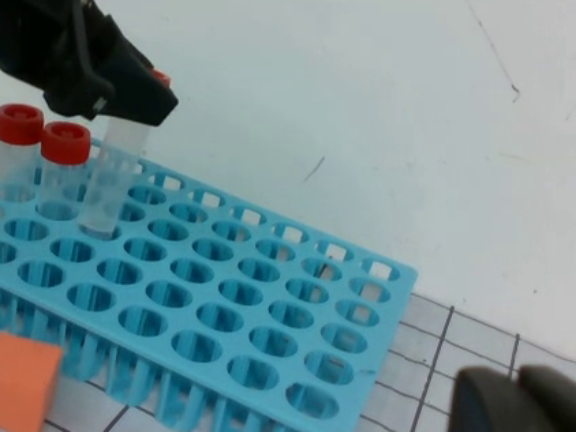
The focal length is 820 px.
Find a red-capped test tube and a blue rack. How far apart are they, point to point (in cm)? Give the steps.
Red-capped test tube: pixel (18, 123), depth ≈ 49.2 cm
Blue rack: pixel (225, 311), depth ≈ 46.1 cm
Gap in the image plane ≈ 16.3 cm
Depth gap = 49.2 - 46.1 = 3.1 cm
Straight-line distance = sqrt(gap in the image plane^2 + depth gap^2) = sqrt(16.3^2 + 3.1^2) = 16.6 cm
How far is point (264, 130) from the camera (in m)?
0.64
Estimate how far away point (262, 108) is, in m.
0.63
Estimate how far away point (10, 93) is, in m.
0.72
